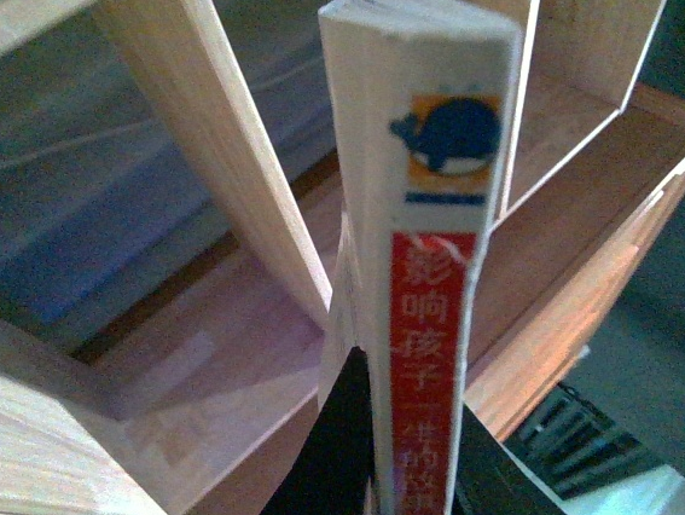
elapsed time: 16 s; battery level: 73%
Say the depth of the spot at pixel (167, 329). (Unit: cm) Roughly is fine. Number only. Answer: 82
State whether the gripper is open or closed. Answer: The gripper looks closed on the item it is holding.
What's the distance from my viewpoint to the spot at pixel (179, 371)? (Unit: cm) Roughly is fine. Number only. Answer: 77
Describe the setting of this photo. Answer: By a wooden shelving unit
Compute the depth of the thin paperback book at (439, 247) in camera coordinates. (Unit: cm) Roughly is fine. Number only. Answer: 5
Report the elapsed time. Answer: 16 s
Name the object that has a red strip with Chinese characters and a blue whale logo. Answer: A white book
